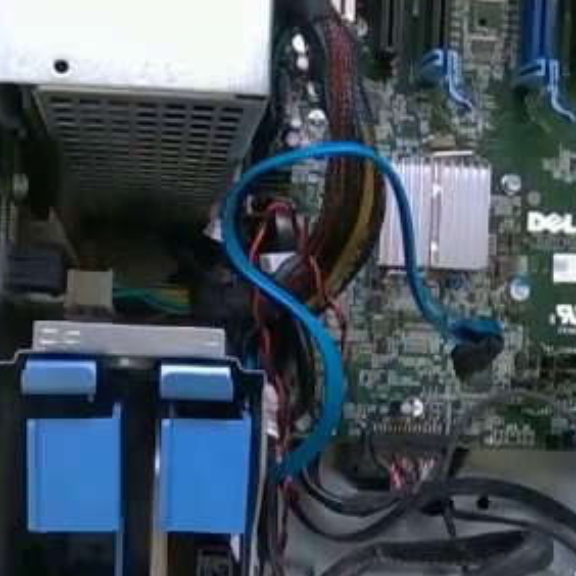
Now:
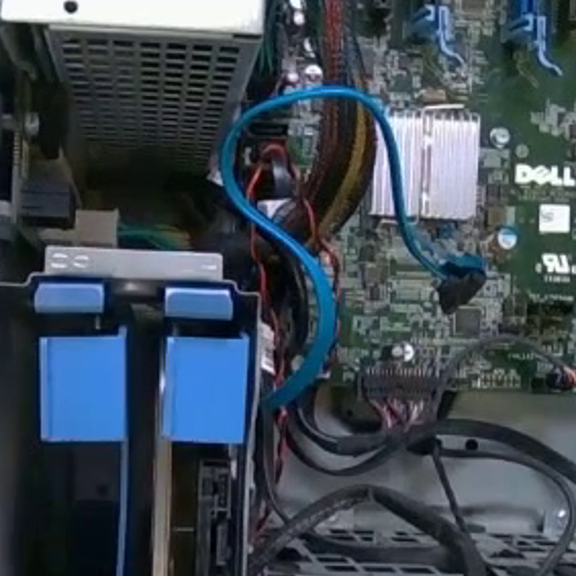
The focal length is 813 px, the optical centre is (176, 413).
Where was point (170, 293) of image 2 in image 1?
[166, 371]
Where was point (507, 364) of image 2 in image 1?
[520, 420]
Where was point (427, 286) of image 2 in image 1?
[437, 340]
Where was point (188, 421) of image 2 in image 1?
[185, 511]
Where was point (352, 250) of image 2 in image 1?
[358, 301]
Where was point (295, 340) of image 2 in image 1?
[300, 399]
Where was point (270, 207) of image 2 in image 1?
[273, 262]
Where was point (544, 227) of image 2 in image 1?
[558, 277]
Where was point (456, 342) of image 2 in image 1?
[467, 396]
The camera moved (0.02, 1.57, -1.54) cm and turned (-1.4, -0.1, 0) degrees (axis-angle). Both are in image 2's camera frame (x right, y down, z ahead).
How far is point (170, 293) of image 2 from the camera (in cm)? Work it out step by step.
Same point in image 1: (166, 371)
Lens distortion: small
Without the rotation = (166, 371) rotated by (1.4, 0.1, 0) degrees = (167, 351)
Parallax in y = 351 - 293 = 58 px
Pixels from centre = 351 - 413 = -62 px
Depth = (focal length * move down - pixels from centre * move ahead) / parallax = (813 * 1.57 - (-62) * (-1.54)) / 58 = (1276.41 - 95.48) / 58 = 1180.93 / 58 = 20.4 cm
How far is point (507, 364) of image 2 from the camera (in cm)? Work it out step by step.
Same point in image 1: (520, 420)
Lens distortion: small
Without the rotation = (520, 420) rotated by (1.4, 0.1, 0) degrees = (522, 400)
Parallax in y = 400 - 364 = 36 px
Pixels from centre = 400 - 413 = -13 px
Depth = (focal length * move down - pixels from centre * move ahead) / parallax = (813 * 1.57 - (-13) * (-1.54)) / 36 = (1276.41 - 20.02) / 36 = 1256.39 / 36 = 34.9 cm
